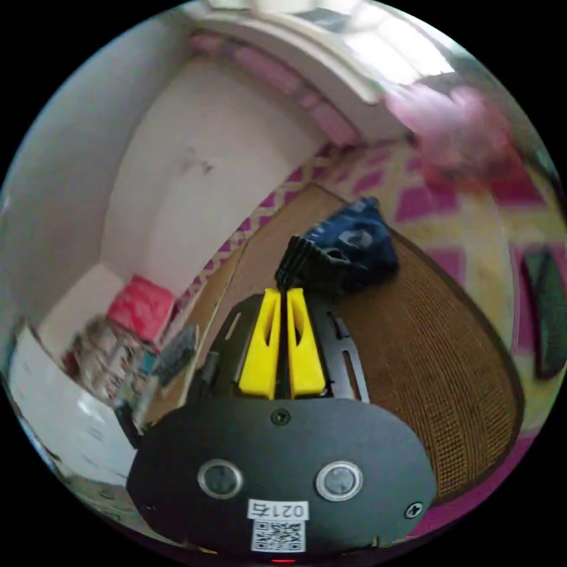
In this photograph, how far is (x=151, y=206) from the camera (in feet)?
5.987

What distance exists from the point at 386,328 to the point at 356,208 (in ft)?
1.296

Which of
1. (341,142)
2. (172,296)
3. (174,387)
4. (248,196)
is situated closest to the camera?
(174,387)

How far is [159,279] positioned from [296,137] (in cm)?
323.7

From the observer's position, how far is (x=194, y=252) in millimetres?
2350

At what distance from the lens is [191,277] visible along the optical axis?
104.76 inches

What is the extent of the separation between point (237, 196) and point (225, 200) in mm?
164

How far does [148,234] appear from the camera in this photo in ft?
6.946

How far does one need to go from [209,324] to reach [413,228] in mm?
1206

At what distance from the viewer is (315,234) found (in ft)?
1.923

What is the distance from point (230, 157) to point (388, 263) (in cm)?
209.9

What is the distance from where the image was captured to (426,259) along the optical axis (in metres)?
0.292

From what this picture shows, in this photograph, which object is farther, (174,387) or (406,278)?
(174,387)

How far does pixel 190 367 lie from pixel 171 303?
2659 mm

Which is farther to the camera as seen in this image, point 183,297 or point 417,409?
point 183,297

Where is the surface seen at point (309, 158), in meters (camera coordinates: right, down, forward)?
(0.255, -1.460, 1.554)

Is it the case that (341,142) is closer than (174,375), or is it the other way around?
(174,375)

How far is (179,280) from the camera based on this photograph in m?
2.721

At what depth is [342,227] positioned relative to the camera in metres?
0.476

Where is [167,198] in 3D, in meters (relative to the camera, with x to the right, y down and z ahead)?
(-1.663, -1.254, 1.785)

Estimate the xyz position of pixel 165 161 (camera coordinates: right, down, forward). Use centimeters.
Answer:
(-157.4, -164.3, 145.1)

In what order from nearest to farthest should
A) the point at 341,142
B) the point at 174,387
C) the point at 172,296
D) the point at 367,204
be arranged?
1. the point at 367,204
2. the point at 174,387
3. the point at 341,142
4. the point at 172,296

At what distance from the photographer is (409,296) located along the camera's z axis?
284 mm
